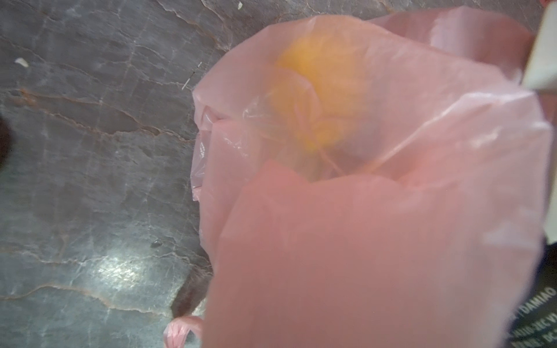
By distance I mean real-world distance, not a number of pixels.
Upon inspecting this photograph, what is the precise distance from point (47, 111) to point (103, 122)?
0.028m

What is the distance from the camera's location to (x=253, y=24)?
0.530 ft

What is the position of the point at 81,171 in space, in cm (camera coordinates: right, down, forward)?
(-12.2, -0.1, 12.2)

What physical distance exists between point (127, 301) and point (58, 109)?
0.121 m

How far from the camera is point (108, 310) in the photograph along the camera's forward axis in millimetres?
124

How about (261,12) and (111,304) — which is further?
(261,12)

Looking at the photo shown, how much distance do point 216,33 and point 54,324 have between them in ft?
0.680

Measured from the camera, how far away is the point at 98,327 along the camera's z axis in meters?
0.122

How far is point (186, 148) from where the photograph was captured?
142 millimetres

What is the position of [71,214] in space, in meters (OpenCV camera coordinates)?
(-0.126, 0.024, 0.120)

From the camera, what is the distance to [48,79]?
0.118 m

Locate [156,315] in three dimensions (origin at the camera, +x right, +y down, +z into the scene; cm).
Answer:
(-8.1, 9.0, 13.2)

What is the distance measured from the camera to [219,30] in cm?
15.3

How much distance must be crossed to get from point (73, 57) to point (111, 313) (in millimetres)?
153

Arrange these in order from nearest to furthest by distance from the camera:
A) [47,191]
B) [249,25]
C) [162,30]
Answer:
[47,191] → [162,30] → [249,25]

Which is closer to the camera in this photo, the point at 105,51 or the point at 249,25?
the point at 105,51

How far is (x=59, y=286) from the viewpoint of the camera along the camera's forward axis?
11.7 cm

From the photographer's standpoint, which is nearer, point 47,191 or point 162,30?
point 47,191

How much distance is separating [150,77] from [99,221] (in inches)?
3.74

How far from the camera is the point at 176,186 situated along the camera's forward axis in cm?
13.9

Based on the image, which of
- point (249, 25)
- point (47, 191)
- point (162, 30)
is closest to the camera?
point (47, 191)

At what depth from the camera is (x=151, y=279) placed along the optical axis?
0.434 feet
